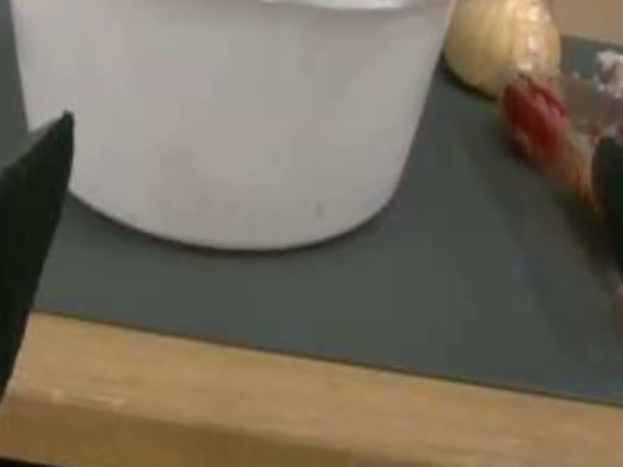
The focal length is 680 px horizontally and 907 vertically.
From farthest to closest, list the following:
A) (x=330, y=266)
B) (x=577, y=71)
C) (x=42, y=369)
(x=577, y=71) → (x=330, y=266) → (x=42, y=369)

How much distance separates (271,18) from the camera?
21.6cm

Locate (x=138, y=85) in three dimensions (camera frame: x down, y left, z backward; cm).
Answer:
(-3.9, 6.1, -23.0)

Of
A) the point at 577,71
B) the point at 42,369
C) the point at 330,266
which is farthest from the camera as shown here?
the point at 577,71

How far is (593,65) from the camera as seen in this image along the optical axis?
527 millimetres

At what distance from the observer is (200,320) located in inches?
9.48

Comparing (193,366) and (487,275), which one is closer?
(193,366)

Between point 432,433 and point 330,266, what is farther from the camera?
point 330,266

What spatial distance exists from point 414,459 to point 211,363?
0.070 metres

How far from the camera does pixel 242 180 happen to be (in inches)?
9.80

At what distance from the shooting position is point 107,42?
225mm

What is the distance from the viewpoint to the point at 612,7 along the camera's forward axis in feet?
2.297

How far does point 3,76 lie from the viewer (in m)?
0.353

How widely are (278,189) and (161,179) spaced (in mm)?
44

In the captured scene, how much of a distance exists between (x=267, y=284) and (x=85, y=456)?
0.261ft

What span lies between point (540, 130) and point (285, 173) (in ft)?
0.549

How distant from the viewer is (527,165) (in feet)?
1.222

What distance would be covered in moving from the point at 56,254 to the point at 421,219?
0.161m

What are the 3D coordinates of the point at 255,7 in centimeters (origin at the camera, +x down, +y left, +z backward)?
(-5.5, 1.8, -21.3)

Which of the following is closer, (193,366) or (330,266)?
(193,366)

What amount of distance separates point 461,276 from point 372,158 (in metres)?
0.054

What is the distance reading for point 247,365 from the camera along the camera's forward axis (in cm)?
23.2

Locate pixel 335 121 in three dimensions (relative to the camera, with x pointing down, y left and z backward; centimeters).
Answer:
(-3.2, -0.8, -24.9)
